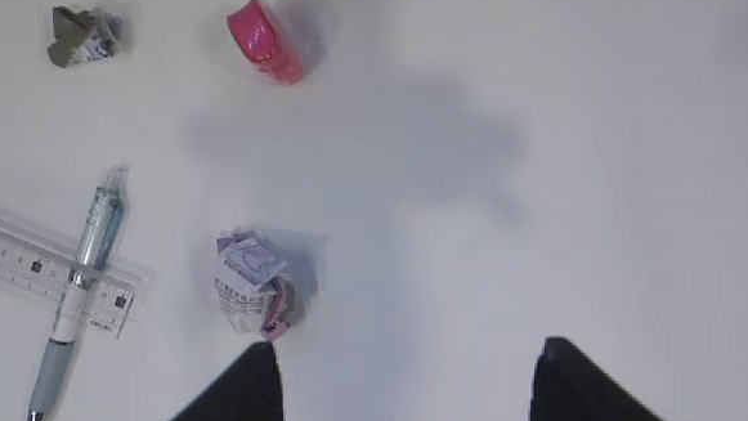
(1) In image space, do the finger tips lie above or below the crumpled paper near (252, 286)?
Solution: below
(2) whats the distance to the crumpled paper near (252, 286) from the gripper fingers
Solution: 0.191 metres
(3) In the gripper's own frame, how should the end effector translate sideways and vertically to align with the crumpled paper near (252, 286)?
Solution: 0.068 metres to the left, 0.077 metres down
